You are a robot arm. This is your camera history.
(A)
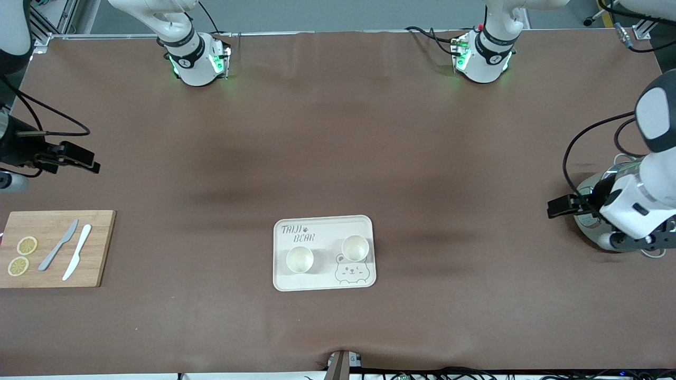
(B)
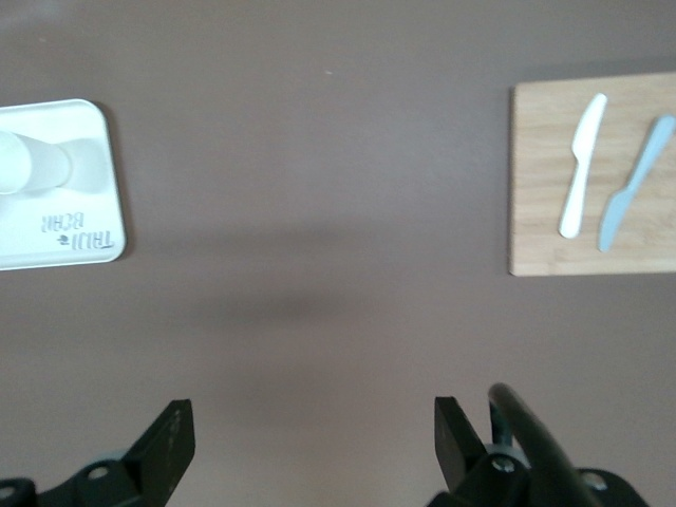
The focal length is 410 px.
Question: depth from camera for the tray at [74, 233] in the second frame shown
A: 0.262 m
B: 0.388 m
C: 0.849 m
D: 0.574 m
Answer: D

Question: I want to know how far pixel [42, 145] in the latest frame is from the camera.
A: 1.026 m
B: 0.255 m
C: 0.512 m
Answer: C

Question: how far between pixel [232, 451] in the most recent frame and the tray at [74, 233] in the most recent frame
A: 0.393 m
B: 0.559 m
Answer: A

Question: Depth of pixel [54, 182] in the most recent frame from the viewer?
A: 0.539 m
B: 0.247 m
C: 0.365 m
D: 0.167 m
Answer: A

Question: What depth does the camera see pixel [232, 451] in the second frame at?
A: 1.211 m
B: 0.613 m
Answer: B

